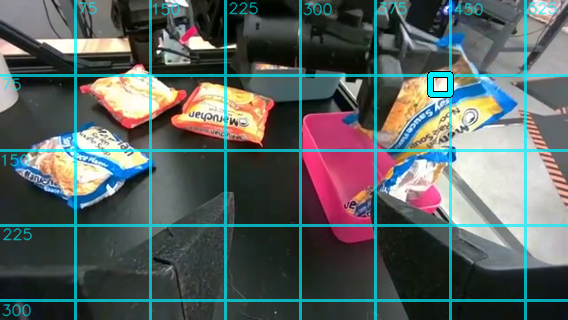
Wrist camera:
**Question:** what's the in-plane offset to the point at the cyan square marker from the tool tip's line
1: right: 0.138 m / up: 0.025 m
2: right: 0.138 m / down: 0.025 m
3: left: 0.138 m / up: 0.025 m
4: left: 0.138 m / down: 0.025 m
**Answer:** 1

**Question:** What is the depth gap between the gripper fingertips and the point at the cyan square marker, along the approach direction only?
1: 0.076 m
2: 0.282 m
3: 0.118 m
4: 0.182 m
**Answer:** 4

